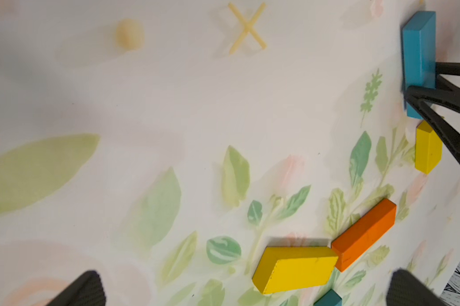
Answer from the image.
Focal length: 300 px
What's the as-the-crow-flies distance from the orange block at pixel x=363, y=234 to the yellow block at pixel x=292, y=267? 9.6 cm
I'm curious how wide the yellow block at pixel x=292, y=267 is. 3.6 cm
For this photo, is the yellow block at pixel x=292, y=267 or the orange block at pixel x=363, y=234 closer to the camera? the yellow block
